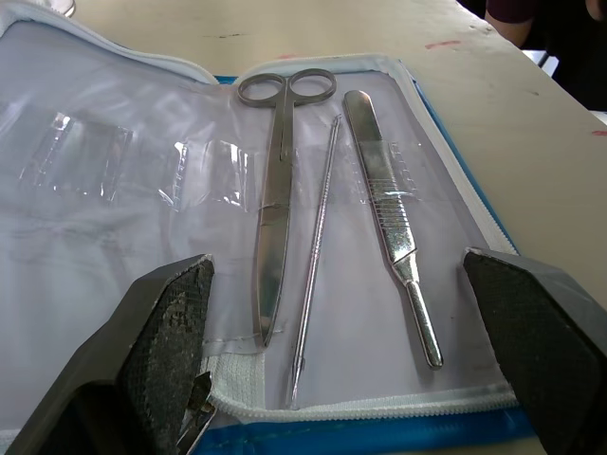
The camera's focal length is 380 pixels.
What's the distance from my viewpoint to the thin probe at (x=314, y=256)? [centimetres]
approx. 10.6 cm
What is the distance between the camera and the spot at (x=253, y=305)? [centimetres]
approx. 9.6 cm
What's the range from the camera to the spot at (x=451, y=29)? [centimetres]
approx. 21.6 cm
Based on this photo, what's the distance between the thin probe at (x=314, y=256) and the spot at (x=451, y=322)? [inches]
approx. 1.6 in
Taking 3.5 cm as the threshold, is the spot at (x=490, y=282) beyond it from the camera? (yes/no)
yes
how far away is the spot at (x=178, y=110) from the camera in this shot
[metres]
approx. 0.152 m
